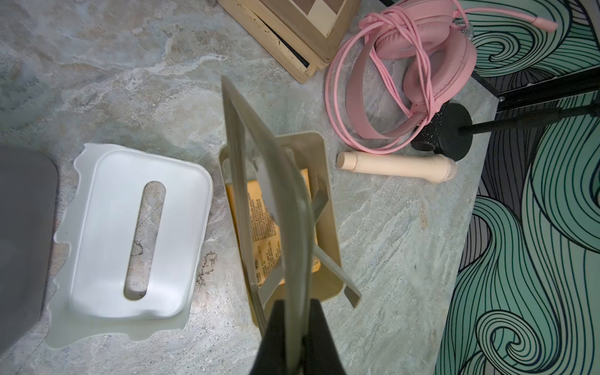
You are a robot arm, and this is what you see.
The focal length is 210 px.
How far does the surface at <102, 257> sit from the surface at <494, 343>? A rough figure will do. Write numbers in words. Twenty-eight inches.
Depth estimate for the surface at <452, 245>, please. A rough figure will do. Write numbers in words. Eighteen inches.
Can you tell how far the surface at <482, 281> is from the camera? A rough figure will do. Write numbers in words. Nineteen inches.
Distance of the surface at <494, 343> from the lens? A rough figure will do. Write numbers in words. Seventeen inches.
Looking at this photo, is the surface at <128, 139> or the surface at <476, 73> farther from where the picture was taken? The surface at <476, 73>.
